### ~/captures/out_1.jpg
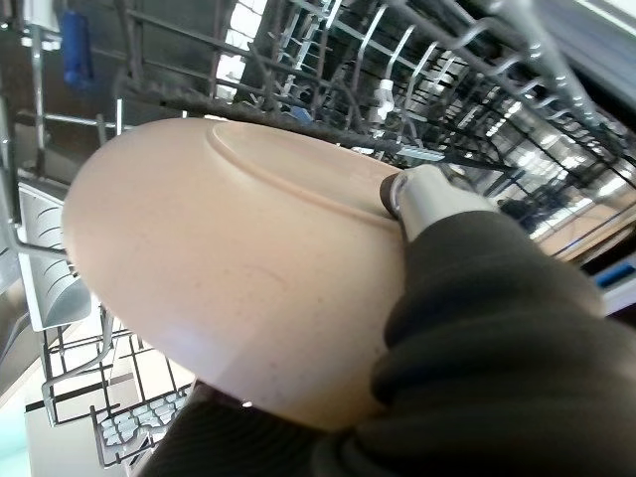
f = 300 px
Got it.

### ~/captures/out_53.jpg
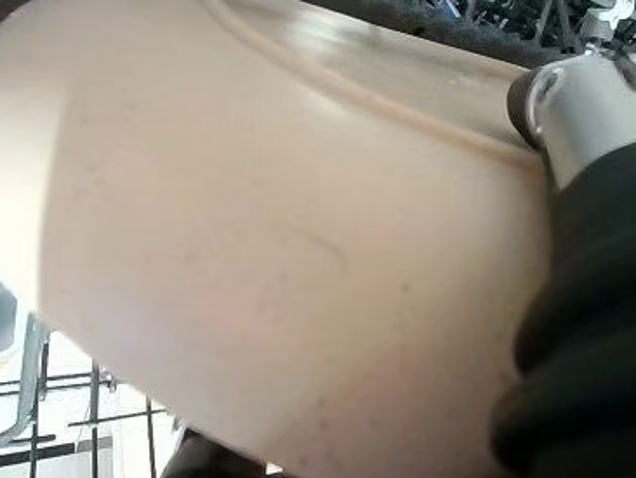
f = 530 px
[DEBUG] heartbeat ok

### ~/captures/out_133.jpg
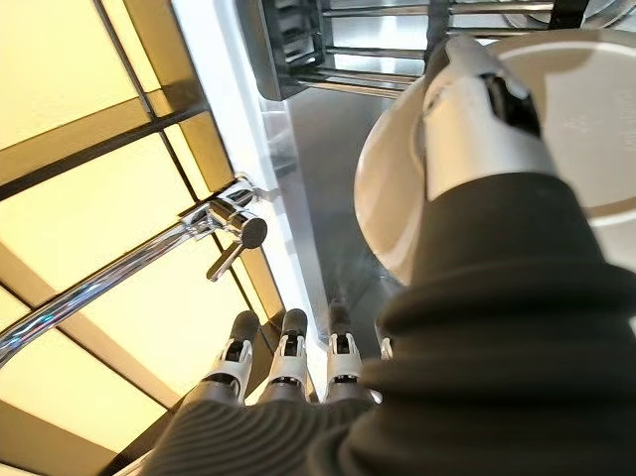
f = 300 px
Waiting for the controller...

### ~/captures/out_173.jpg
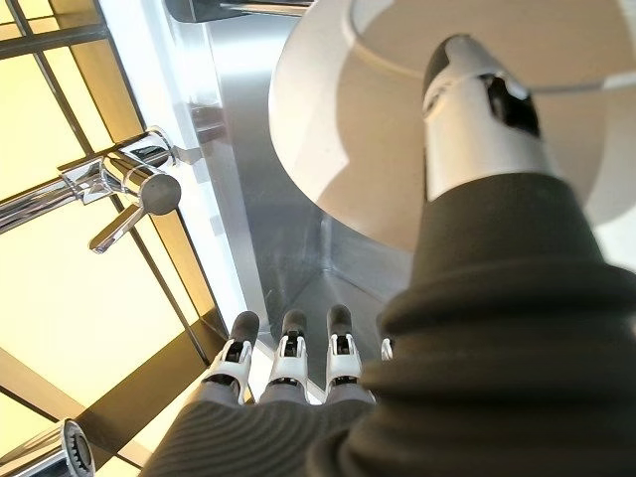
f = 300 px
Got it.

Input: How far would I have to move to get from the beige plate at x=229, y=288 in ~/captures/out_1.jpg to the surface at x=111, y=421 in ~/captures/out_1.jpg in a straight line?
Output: ~35.9 centimetres
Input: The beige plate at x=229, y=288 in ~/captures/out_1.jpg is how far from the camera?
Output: Estimated at 7.9 centimetres.
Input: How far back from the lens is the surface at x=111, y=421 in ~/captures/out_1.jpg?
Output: I'd estimate 32.4 centimetres.
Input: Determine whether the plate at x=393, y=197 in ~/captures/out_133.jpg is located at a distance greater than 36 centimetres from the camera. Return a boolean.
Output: False
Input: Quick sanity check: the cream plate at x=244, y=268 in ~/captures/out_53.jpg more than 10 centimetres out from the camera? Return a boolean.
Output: False
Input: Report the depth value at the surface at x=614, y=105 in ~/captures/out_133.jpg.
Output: Its depth is about 12.9 centimetres.
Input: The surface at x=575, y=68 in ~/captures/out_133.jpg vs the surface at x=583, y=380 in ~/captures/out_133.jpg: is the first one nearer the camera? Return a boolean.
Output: False
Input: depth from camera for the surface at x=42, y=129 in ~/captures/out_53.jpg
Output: Close to 9.1 centimetres.
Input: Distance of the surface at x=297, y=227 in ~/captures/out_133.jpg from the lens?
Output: Somewhere near 45.4 centimetres.
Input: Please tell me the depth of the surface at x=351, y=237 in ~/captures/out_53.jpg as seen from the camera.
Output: It's 8.2 centimetres away.
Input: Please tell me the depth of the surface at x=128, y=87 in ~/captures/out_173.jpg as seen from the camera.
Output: I'd estimate 34.4 centimetres.
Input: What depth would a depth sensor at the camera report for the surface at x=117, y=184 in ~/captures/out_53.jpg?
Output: Maybe 8.8 centimetres.
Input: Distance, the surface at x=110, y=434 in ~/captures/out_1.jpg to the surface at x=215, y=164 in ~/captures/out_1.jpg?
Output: Around 35.8 centimetres, point to point.
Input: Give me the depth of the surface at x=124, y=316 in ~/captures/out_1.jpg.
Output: Maybe 8.4 centimetres.
